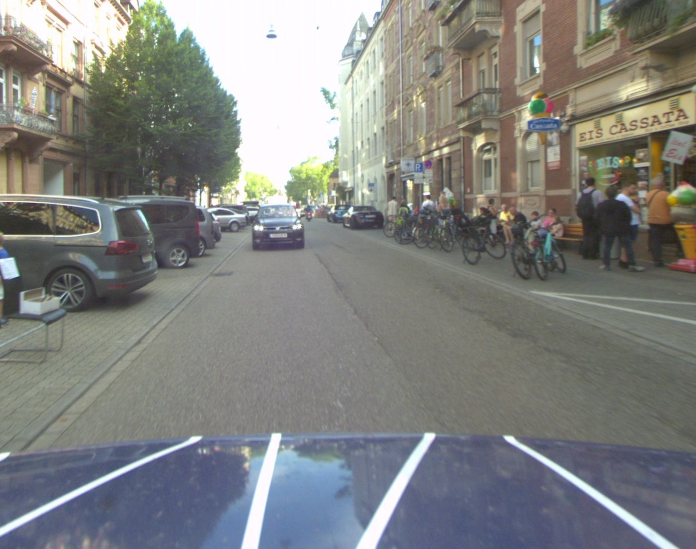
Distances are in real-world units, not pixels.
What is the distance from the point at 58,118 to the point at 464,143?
21.3 meters

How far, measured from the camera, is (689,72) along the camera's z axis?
30.9ft

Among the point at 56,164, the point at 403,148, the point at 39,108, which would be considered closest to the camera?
the point at 39,108

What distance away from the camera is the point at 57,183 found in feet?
75.0

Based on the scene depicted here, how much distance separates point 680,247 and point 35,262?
11.6 meters

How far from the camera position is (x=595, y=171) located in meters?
12.8

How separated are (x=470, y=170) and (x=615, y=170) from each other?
27.5 feet

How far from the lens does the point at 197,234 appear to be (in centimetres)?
1116

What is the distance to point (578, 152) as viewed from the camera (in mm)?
12915

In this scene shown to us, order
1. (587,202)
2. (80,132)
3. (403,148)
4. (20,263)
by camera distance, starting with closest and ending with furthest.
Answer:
(20,263)
(587,202)
(80,132)
(403,148)

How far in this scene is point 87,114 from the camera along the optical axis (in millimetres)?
21195

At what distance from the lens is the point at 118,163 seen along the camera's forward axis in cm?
2756

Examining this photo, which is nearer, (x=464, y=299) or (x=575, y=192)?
(x=464, y=299)

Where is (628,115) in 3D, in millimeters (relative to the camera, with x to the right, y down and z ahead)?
(6234, -3709, 11034)

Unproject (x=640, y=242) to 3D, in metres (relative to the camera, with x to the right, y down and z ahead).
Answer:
(6.24, -0.82, 11.12)

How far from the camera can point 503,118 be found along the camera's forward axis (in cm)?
1651

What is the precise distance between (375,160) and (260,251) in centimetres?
2508

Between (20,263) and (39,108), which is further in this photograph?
(39,108)

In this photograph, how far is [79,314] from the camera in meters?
6.06

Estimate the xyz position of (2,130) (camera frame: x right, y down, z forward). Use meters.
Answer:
(-13.94, -5.71, 15.66)

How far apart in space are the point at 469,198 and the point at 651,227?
10.4 meters

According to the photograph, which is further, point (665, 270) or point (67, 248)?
point (665, 270)

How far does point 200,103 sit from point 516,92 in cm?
1497
